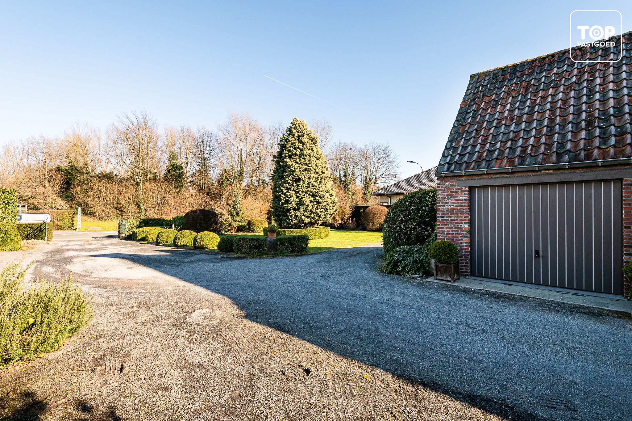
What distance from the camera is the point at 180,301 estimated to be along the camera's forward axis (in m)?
5.80

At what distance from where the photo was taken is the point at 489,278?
699cm

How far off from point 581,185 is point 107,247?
18.0m

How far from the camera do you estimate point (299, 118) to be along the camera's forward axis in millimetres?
21250

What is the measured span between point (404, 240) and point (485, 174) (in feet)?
9.59

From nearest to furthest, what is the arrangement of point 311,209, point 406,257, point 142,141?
point 406,257 < point 311,209 < point 142,141

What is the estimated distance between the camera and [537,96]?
741cm

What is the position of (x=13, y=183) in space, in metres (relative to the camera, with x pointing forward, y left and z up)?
(30.31, 30.00, 2.69)

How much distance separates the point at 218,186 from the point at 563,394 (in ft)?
105

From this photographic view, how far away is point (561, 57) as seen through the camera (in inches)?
309

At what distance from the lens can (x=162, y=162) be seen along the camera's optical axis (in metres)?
33.8

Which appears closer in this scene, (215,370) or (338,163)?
(215,370)

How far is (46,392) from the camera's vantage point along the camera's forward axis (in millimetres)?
2830

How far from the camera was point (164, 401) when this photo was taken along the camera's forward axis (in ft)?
8.87

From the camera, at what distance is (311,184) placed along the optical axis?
831 inches

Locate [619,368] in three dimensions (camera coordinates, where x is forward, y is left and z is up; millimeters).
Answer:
(3209, -3189, -1659)

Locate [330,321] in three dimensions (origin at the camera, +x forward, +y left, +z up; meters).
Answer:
(4.65, -0.22, -1.68)

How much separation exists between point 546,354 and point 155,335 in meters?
4.87

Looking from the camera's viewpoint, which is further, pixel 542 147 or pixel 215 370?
pixel 542 147

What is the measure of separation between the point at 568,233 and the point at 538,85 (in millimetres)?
3992

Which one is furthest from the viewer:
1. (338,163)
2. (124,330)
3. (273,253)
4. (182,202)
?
(338,163)

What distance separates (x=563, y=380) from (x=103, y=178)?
130 ft

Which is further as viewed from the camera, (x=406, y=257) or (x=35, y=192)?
(x=35, y=192)
